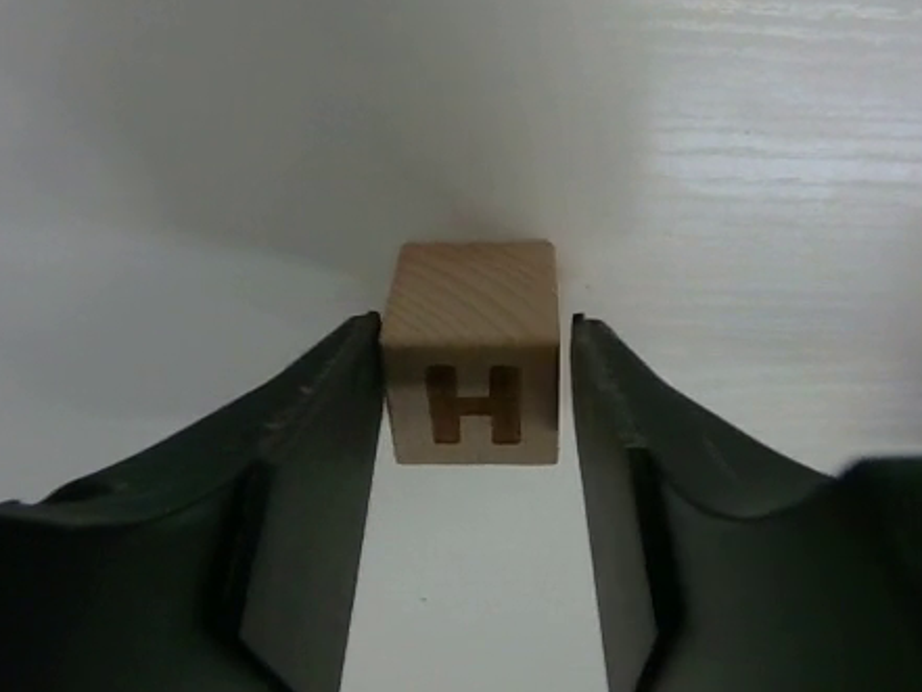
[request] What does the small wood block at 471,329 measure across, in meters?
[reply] 0.028
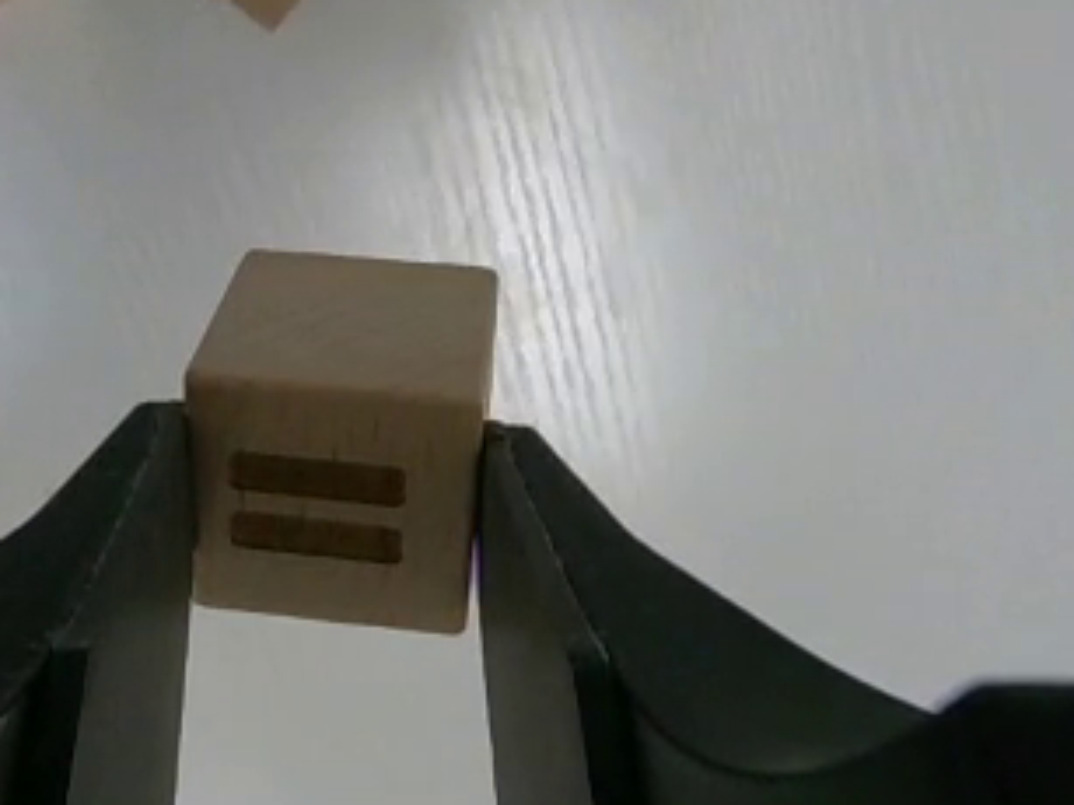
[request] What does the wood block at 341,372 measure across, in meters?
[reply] 0.029
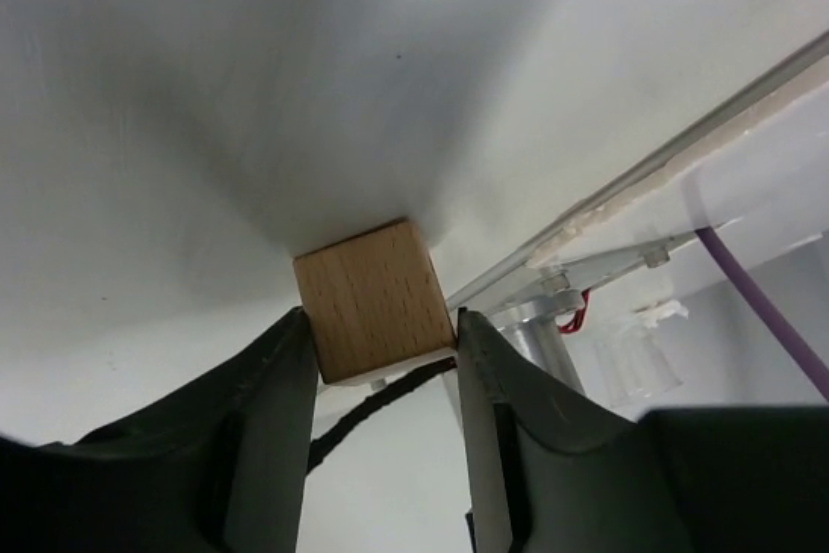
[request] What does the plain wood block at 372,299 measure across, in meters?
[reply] 0.030
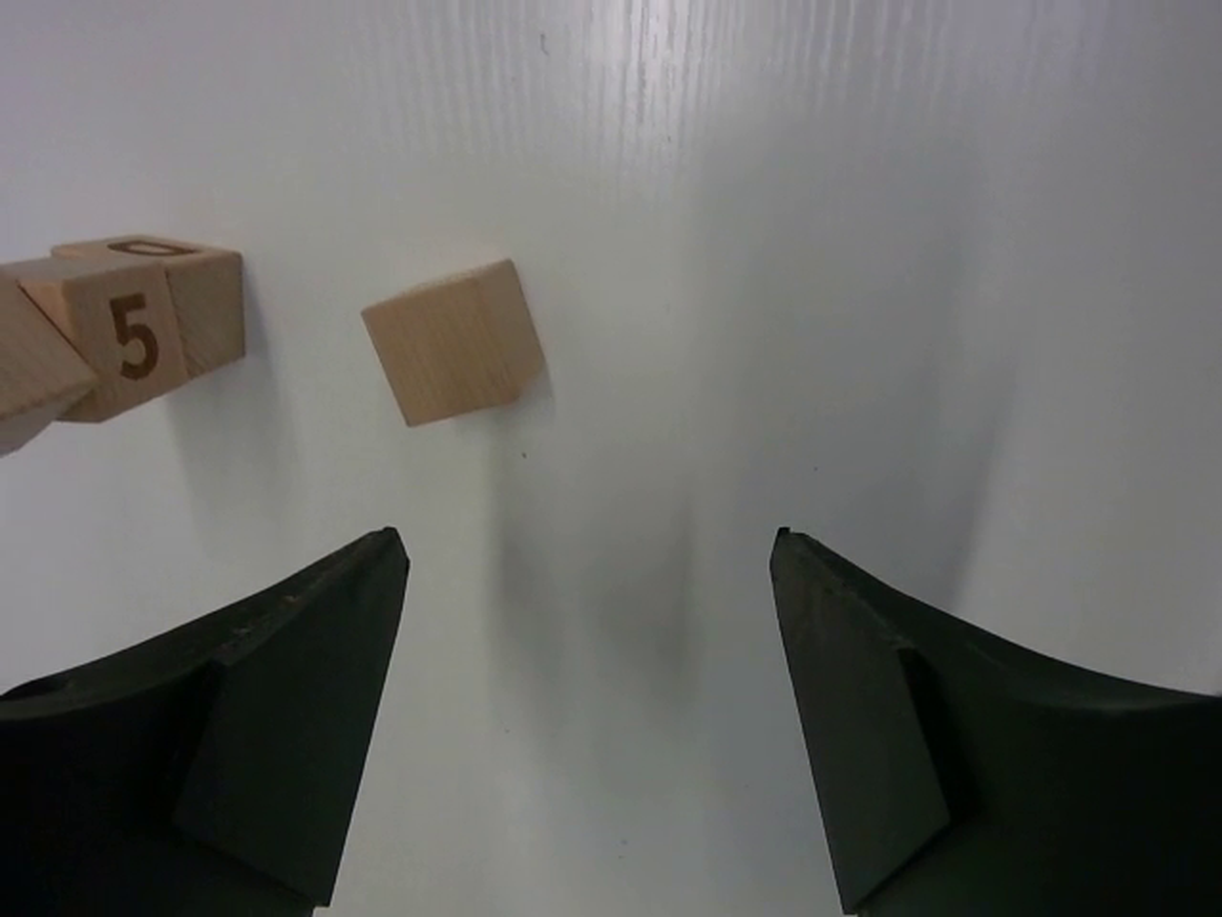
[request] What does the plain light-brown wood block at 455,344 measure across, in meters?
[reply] 0.037
